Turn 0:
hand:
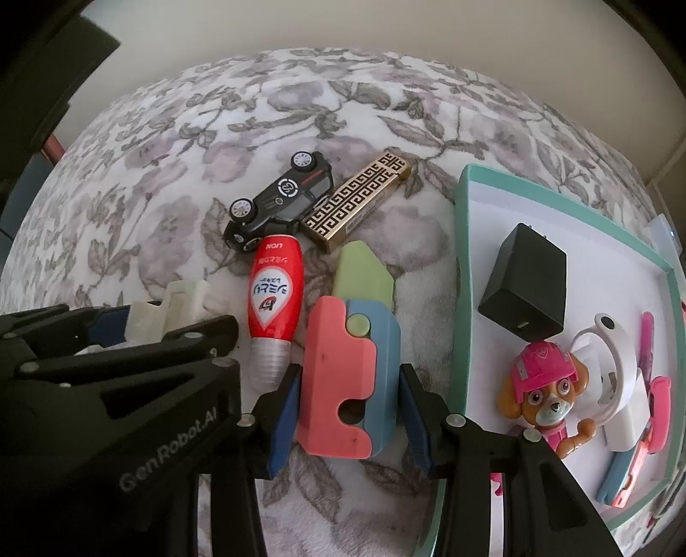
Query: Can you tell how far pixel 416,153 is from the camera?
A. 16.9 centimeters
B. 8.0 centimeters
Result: A
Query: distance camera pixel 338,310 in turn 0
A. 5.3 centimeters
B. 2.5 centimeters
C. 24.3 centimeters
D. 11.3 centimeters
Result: D
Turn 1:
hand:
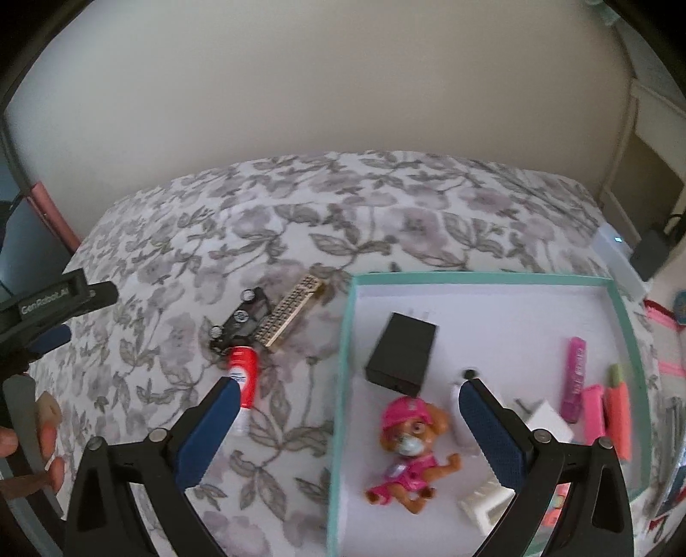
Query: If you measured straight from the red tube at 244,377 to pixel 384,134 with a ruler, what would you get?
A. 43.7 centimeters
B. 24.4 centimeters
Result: A
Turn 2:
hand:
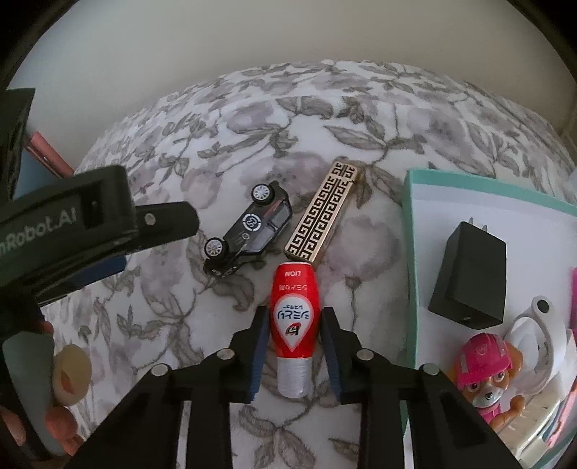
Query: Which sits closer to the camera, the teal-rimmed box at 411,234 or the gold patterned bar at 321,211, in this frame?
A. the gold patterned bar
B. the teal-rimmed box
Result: B
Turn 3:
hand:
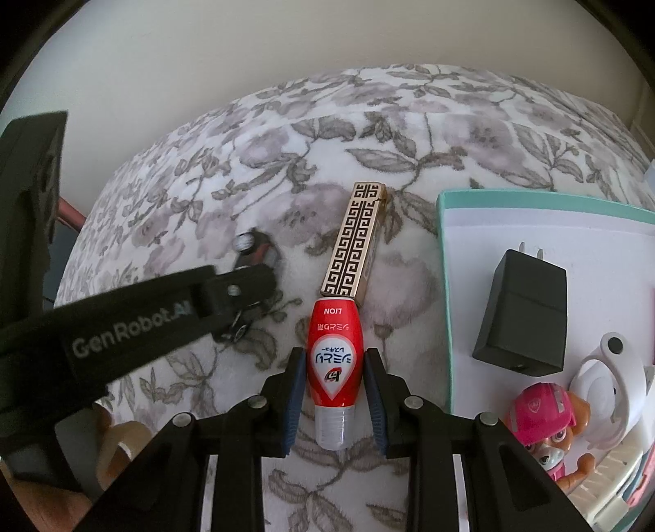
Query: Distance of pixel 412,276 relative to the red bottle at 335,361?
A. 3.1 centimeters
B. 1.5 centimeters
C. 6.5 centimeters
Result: C
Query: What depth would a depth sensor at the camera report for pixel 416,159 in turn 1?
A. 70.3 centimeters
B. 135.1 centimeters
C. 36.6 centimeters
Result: C
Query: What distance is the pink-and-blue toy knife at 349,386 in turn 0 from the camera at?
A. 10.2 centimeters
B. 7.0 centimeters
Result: A
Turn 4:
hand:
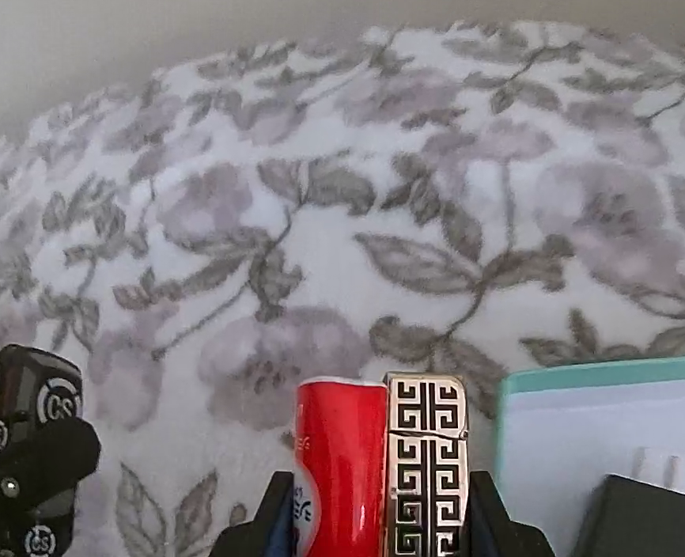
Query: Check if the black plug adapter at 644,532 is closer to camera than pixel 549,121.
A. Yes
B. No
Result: A
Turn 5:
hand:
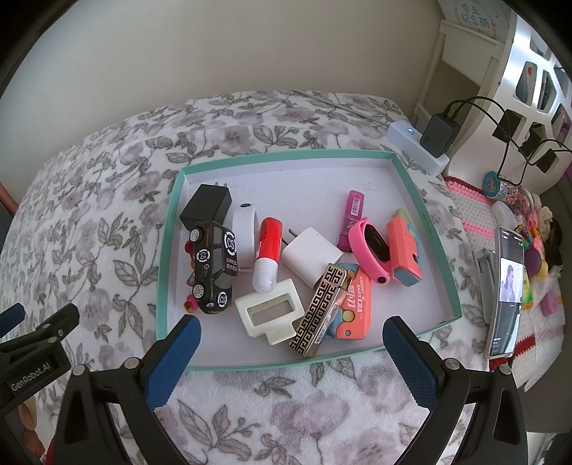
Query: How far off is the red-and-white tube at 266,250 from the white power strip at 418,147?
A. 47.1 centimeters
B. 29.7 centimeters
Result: B
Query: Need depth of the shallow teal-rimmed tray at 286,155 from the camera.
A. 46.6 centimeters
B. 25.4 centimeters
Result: B
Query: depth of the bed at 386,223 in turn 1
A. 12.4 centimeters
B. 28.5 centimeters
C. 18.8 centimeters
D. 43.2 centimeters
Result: B
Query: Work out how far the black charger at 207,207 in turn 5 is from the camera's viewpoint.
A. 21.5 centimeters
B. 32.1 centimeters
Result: A
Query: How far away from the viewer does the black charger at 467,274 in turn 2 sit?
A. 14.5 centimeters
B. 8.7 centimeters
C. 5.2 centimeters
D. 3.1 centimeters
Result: B
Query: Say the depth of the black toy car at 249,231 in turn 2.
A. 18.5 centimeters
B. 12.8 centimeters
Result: B
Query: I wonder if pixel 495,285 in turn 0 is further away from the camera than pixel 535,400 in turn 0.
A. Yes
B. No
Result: A
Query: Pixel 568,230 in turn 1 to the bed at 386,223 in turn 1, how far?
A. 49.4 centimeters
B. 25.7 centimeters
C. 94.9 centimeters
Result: B
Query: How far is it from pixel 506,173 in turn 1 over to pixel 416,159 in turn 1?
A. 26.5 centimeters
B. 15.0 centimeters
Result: B
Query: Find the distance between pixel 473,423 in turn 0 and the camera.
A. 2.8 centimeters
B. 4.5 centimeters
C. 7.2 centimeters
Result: C
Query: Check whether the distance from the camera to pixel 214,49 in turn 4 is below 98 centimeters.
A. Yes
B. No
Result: A
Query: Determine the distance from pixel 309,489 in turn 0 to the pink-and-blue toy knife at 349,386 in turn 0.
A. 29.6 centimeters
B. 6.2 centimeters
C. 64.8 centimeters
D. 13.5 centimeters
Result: B
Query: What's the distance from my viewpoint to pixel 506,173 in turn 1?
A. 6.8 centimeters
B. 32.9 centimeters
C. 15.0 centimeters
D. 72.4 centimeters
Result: B
